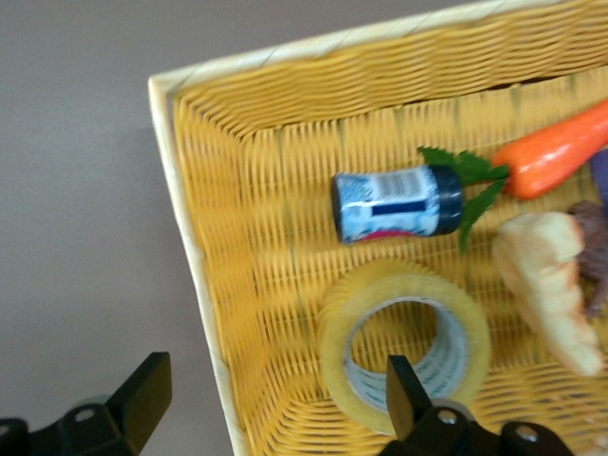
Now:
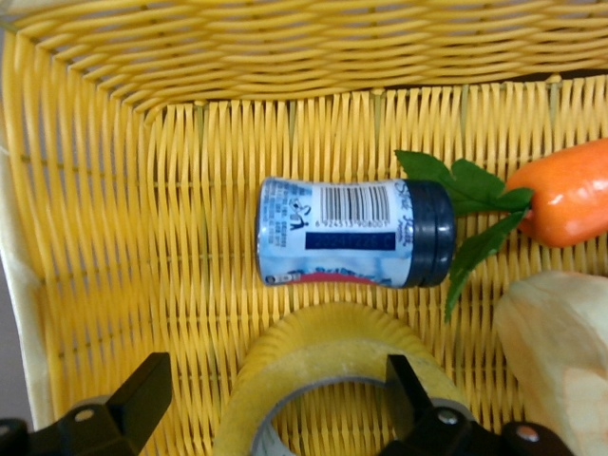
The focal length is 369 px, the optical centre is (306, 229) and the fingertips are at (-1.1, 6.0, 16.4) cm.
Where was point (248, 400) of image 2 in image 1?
[339, 324]
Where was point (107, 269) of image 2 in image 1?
[231, 246]
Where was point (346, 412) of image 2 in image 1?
[395, 330]
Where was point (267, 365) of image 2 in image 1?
[347, 300]
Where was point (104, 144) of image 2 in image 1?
[222, 163]
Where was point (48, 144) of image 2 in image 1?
[199, 167]
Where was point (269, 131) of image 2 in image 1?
[327, 141]
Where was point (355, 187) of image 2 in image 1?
[398, 174]
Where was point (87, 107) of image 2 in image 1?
[213, 139]
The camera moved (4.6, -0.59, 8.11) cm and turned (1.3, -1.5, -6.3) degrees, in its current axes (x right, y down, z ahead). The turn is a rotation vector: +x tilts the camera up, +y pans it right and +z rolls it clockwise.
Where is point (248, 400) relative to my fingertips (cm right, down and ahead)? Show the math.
Match in image 1: (339, 324)
Lens distortion: small
With the camera's turn undone = (339, 324) rotated by (-1.3, 1.5, 6.3) degrees = (338, 337)
Disparity in x = 338 - 248 = 90 px
Pixels from centre = 338 - 306 = 32 px
Depth = (focal length * move right - pixels from centre * move ahead) / disparity = (369 * 4.6 - 32 * 8.11) / 90 = (1697.4 - 259.52) / 90 = 1437.88 / 90 = 16.0 cm
Right of the camera = (x - centre x) * depth / focal length = (248 - 306) * 16.0 / 369 = -2.5 cm
Down from the camera = (y - centre y) * depth / focal length = (400 - 229) * 16.0 / 369 = 7.4 cm
Offset = (right, down, depth) - fingertips = (-2.5, 7.4, 16.0) - (-1.1, 6.0, 16.4) = (-1.4, 1.4, -0.4) cm
Is that point where the fingertips would close? maybe
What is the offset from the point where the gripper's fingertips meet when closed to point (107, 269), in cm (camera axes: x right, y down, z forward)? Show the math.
Match in image 1: (231, 246)
Lens distortion: small
With the camera's turn undone = (231, 246) rotated by (-1.3, 1.5, 6.3) degrees = (239, 247)
Disparity in x = 239 - 107 = 132 px
Pixels from centre = 239 - 306 = -67 px
Depth = (focal length * move right - pixels from centre * move ahead) / disparity = (369 * 4.6 - (-67) * 8.11) / 132 = (1697.4 - (-543.37)) / 132 = 2240.77 / 132 = 17.0 cm
Right of the camera = (x - centre x) * depth / focal length = (107 - 306) * 17.0 / 369 = -9.2 cm
Down from the camera = (y - centre y) * depth / focal length = (269 - 229) * 17.0 / 369 = 1.8 cm
Offset = (right, down, depth) - fingertips = (-9.2, 1.8, 17.0) - (-1.1, 6.0, 16.4) = (-8.1, -4.2, 0.6) cm
Is that point where the fingertips would close? no
